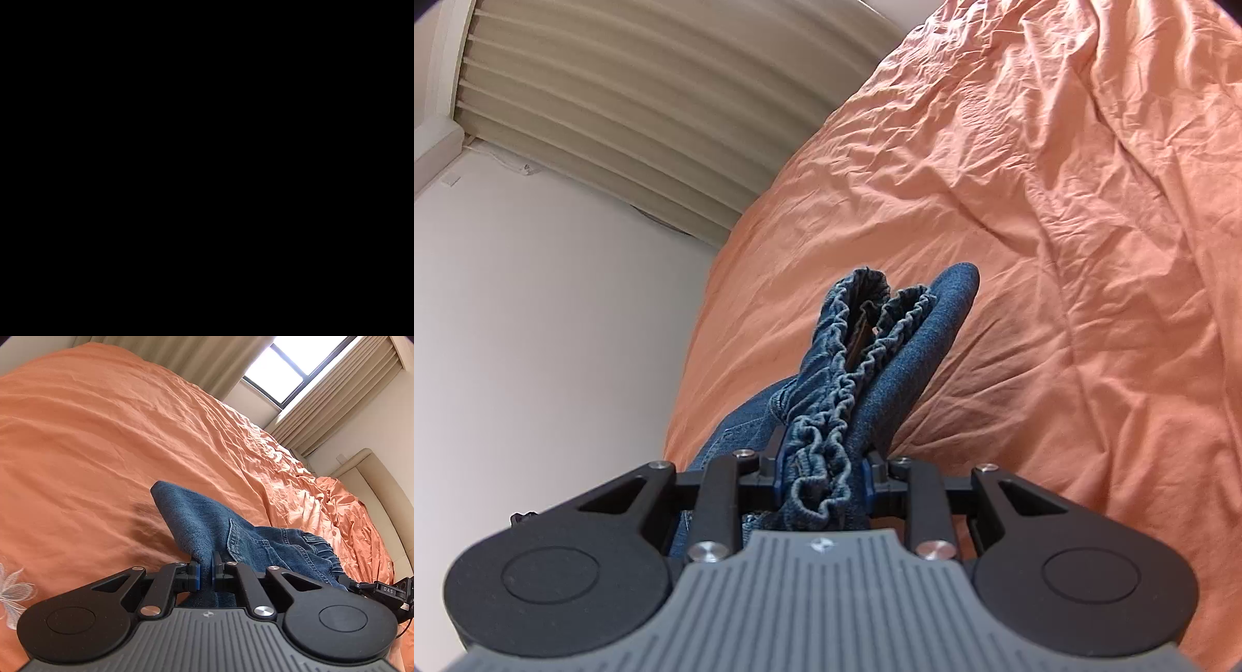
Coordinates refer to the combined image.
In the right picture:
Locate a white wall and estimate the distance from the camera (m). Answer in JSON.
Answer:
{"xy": [542, 336], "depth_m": 1.226}

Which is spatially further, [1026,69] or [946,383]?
[1026,69]

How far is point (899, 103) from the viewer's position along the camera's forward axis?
0.596m

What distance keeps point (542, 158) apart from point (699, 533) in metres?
2.292

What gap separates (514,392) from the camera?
1.065 m

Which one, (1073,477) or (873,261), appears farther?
(873,261)

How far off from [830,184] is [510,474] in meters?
1.333

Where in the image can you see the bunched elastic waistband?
(855, 352)

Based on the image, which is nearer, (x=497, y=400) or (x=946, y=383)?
(x=946, y=383)

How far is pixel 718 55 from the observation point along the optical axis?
3.800 ft

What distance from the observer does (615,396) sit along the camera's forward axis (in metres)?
1.317

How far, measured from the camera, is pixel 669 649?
0.034 metres

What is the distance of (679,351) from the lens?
157.1 centimetres

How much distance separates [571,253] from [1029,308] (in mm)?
1823

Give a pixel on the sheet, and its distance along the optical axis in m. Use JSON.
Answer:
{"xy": [1060, 207], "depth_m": 0.253}

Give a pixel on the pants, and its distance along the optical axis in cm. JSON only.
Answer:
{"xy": [910, 362], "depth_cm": 14.0}

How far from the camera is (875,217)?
0.477 meters

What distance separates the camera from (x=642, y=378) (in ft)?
4.650

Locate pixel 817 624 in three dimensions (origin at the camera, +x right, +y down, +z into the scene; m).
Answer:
(-0.001, 0.037, 0.041)

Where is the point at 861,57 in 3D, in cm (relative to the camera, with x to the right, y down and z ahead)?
(14.8, -109.4, 115.8)

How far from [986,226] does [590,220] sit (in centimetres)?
190.0
